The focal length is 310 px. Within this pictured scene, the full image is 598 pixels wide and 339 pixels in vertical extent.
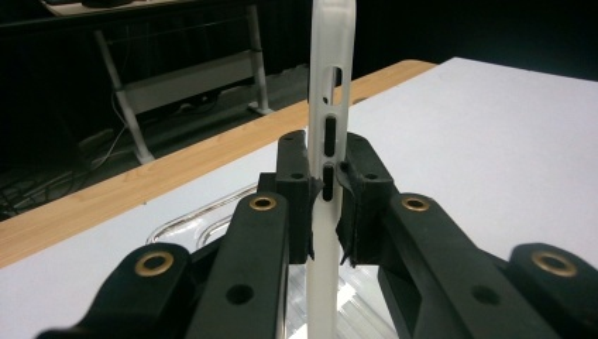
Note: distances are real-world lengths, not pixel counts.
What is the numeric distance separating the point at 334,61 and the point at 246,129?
34.8 centimetres

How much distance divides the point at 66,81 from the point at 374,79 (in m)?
1.360

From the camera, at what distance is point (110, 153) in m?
1.571

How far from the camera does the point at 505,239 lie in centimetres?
22.8

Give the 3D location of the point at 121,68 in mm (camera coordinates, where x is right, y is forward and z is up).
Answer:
(-822, 1412, 470)

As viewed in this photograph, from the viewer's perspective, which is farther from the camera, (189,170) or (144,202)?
(189,170)

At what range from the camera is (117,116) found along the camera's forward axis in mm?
1518

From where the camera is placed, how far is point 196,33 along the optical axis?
5.303ft

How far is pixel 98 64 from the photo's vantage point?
1284 millimetres

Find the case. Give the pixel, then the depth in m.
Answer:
[329,78], 0.088 m

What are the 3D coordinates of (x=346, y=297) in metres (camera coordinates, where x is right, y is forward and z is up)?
(0.030, 0.195, -0.081)

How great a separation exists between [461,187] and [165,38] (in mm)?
1633

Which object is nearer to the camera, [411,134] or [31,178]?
[411,134]

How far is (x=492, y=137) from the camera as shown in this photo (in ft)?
1.141

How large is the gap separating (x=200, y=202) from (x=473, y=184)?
250 mm

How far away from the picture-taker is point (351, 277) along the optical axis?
0.207m

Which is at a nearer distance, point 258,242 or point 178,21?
point 258,242

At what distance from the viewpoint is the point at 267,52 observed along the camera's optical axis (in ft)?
7.190
